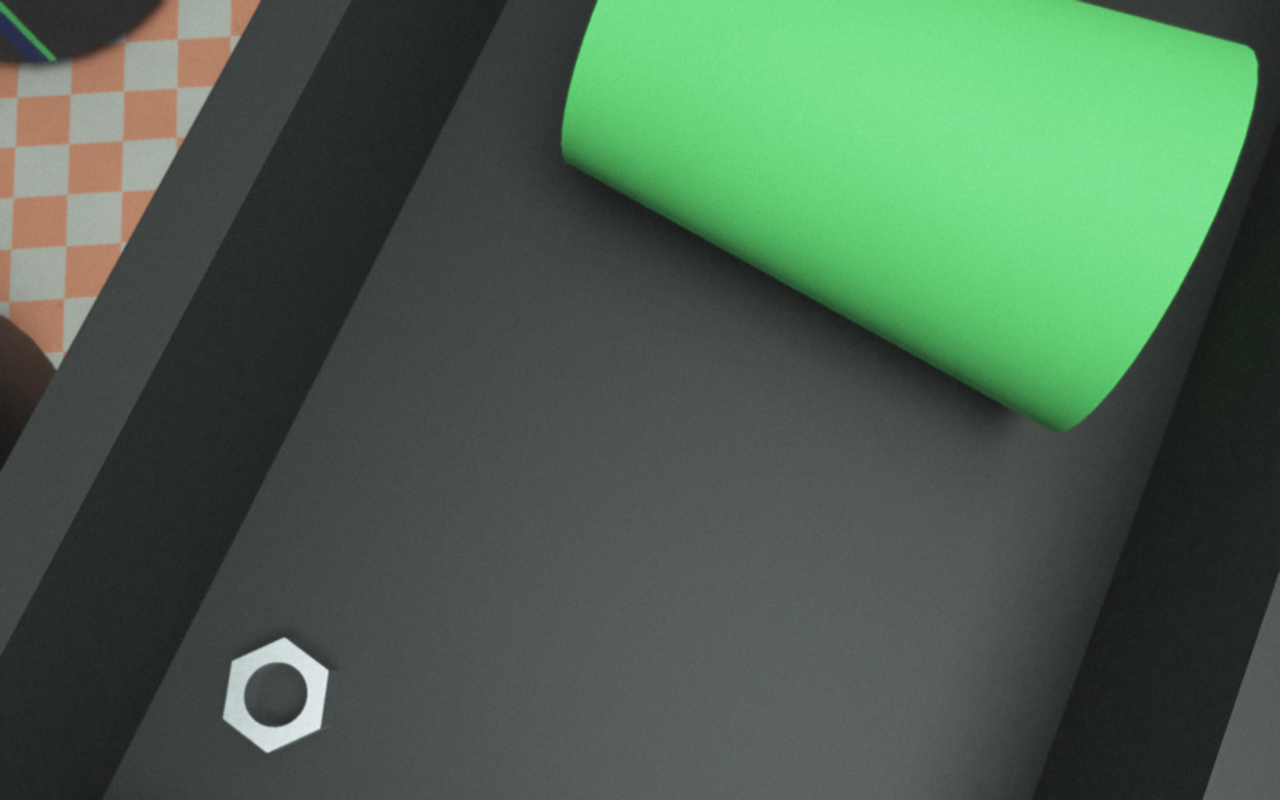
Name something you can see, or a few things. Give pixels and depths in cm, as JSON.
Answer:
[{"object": "cup", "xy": [931, 166], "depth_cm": 20.6}]

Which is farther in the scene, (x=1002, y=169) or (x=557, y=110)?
(x=557, y=110)

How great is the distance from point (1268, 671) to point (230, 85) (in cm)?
18.8

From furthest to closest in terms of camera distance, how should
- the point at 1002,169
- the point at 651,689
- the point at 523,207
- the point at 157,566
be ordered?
the point at 523,207 → the point at 651,689 → the point at 157,566 → the point at 1002,169

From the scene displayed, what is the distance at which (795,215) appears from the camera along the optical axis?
8.62 inches

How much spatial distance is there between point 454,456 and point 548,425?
0.021 meters

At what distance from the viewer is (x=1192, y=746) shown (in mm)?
194

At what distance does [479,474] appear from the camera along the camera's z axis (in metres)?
0.266

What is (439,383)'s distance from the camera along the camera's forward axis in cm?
27.0

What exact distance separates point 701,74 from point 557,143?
73mm

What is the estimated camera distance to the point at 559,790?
0.252 metres

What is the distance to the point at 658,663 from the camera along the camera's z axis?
0.258 metres

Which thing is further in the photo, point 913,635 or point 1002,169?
point 913,635

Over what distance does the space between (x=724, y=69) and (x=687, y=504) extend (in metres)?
0.094

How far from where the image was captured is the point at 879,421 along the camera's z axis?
0.879 ft

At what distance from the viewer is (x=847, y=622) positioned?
0.851 ft

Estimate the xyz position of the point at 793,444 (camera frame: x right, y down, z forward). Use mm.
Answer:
(33, 10, 267)

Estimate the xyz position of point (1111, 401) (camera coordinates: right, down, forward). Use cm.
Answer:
(10.2, 0.0, 26.9)
